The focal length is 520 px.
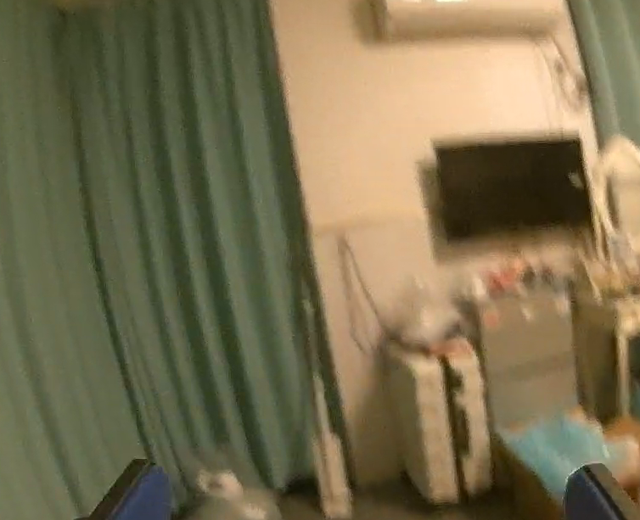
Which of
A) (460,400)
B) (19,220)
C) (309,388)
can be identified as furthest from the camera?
(309,388)

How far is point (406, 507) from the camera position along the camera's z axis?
1.916 m

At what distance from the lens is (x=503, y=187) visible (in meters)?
2.177

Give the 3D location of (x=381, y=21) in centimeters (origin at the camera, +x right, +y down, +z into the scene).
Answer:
(25.5, -107.9, 216.5)

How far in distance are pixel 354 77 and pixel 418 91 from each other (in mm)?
290

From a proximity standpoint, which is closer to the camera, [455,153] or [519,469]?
[519,469]

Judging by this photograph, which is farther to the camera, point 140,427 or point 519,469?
point 140,427

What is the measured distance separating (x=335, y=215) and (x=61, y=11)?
1.651m

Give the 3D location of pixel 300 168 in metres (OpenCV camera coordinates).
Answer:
(-0.088, -0.392, 2.212)

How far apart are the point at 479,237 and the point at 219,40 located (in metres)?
1.463

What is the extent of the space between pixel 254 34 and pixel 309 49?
26.4cm

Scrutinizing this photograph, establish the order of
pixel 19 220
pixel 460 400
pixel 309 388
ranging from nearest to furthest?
pixel 19 220 → pixel 460 400 → pixel 309 388

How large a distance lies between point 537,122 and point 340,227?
3.453ft

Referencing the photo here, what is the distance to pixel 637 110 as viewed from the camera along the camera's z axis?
85.39 inches

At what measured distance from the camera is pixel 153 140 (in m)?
2.204

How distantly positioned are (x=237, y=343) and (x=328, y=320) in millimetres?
400

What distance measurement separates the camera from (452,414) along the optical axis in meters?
1.842

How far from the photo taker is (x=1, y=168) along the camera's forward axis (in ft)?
4.603

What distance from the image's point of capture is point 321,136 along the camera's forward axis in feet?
7.259

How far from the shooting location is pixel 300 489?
220.2cm

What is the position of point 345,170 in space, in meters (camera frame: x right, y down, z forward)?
(0.107, -0.382, 2.214)

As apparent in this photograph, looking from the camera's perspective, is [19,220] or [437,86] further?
[437,86]

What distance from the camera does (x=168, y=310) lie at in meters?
2.166
